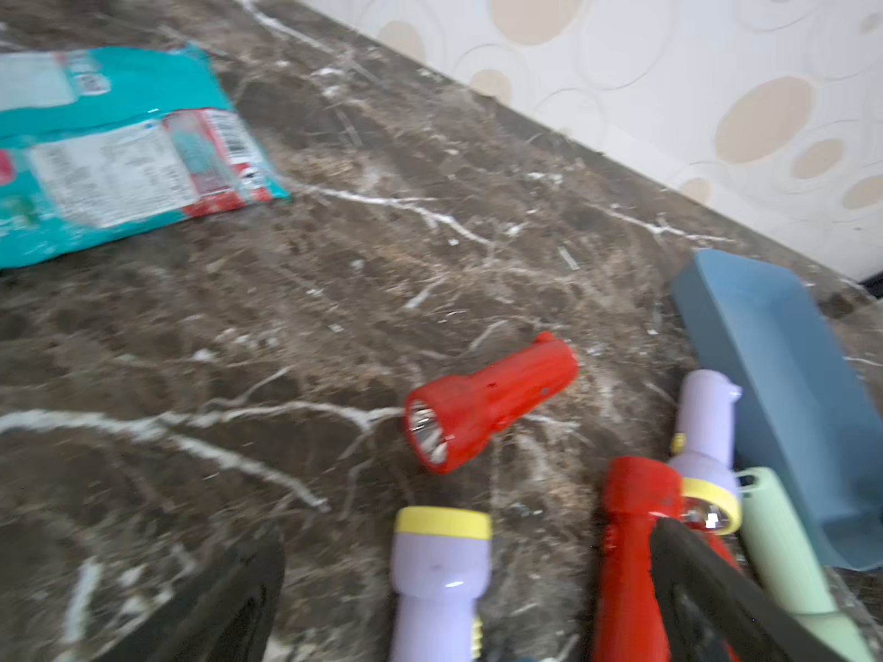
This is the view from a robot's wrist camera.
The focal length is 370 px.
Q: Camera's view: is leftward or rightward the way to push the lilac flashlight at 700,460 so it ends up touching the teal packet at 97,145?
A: Leftward.
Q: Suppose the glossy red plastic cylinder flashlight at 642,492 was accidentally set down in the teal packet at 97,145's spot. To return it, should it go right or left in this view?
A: Right.
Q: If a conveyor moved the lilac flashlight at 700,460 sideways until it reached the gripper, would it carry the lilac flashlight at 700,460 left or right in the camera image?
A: Left.
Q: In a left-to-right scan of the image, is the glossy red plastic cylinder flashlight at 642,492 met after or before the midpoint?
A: After.
